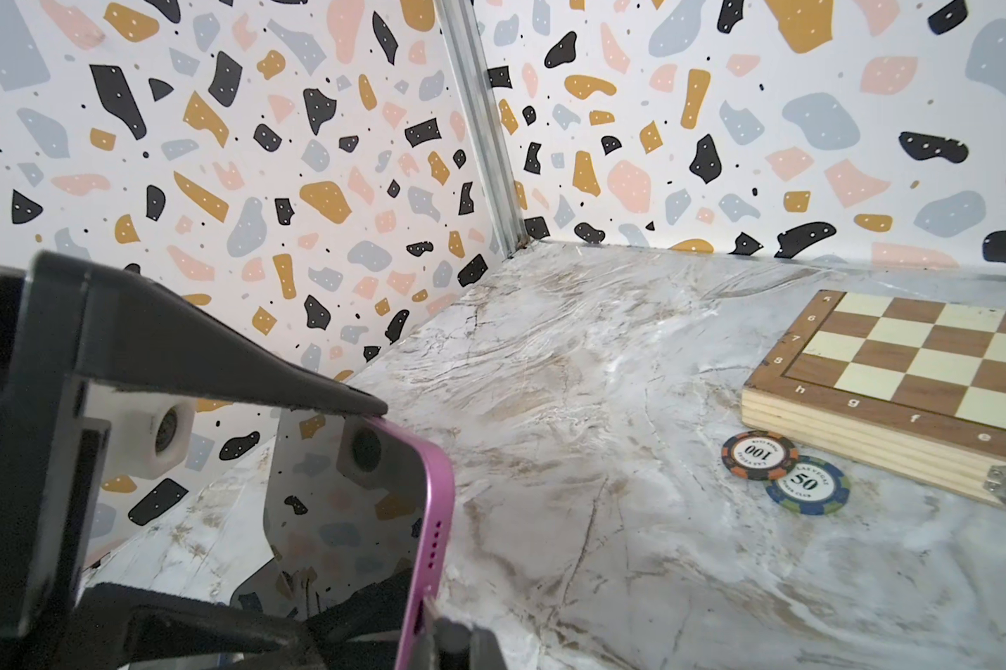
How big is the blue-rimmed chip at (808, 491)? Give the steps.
Real size ≈ 3.8 cm
Opposite edges: (788, 509), (837, 467)
Size in the image = sqrt((837 - 788)^2 + (509 - 467)^2) = 65 px
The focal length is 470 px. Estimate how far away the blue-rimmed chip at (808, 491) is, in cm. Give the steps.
Depth = focal length * real size / size in the image = 470 * 3.8 / 65 = 27.5 cm
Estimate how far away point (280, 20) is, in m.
0.498
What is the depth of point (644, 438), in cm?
33.5
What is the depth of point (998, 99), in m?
0.325
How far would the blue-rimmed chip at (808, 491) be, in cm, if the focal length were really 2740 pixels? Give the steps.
Depth = focal length * real size / size in the image = 2740 * 3.8 / 65 = 160.2 cm
